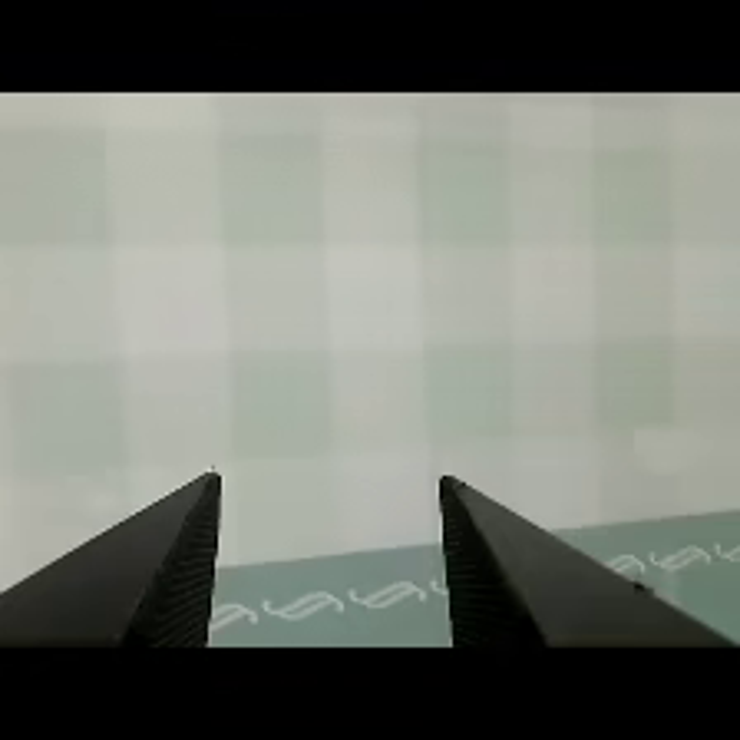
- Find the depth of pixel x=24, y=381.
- 274 mm
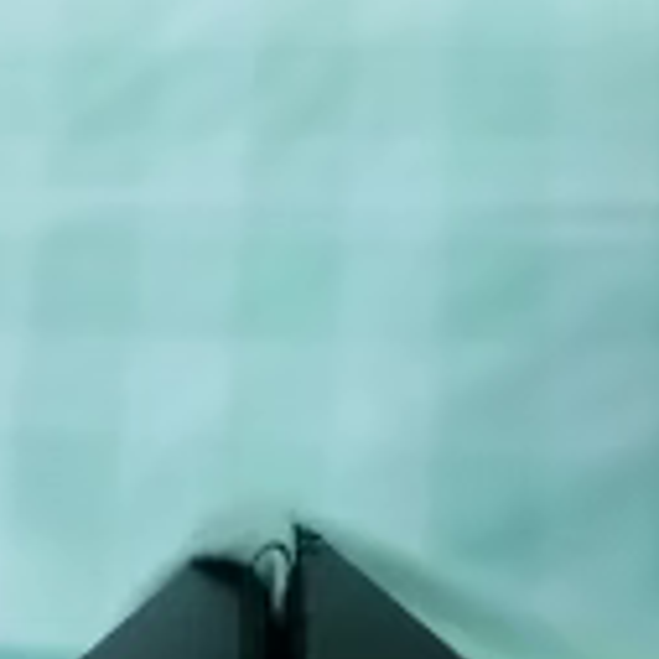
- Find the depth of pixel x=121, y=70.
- 513 mm
